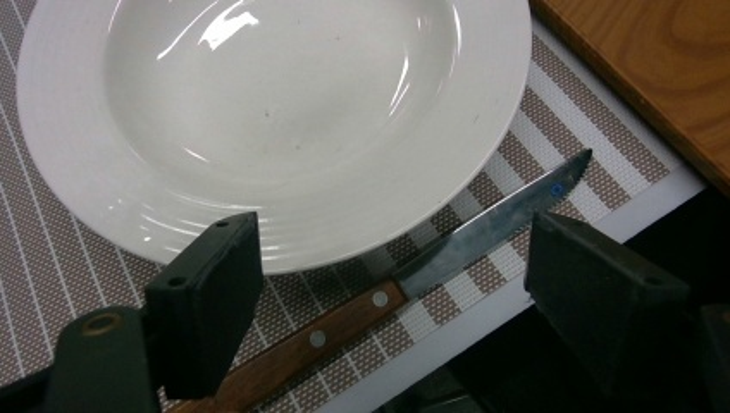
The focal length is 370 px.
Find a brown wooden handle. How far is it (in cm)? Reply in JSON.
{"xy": [252, 382], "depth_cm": 13.2}
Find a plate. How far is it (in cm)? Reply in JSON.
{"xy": [315, 112], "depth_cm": 17.1}
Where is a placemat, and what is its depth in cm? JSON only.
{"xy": [69, 274], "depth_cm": 15.6}
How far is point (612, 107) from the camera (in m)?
0.171
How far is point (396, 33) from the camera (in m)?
0.177
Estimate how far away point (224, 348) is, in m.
0.076
